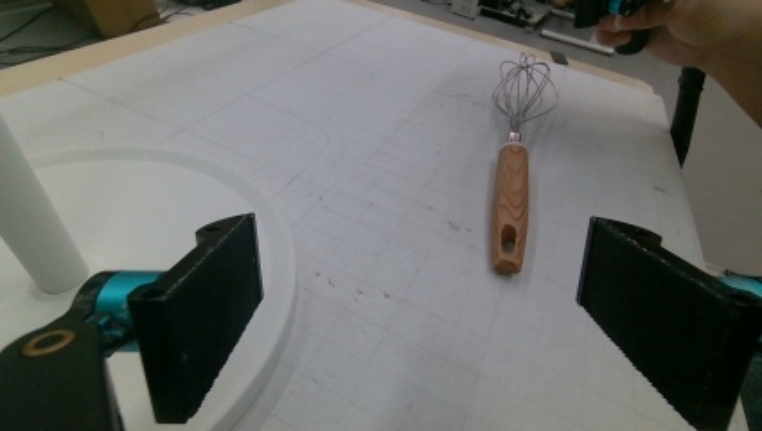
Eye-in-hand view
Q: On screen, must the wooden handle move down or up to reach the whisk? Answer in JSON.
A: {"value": "up"}
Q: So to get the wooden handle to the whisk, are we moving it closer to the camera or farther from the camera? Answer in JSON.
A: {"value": "farther"}
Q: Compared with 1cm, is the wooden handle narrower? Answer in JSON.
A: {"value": false}
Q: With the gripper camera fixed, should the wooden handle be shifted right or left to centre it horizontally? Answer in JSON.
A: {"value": "left"}
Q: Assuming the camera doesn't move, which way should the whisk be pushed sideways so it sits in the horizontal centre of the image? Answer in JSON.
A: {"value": "left"}
